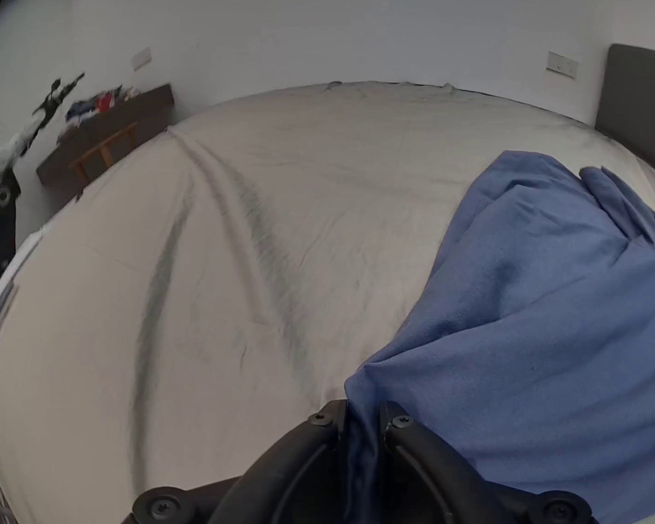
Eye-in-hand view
The spot at pixel (259, 70) is at a depth of 107.2 cm.
The spot at pixel (197, 267) is at a depth of 19.4 cm.
The spot at pixel (515, 380) is at a depth of 9.5 cm.
The spot at pixel (334, 151) is at a depth of 33.5 cm.
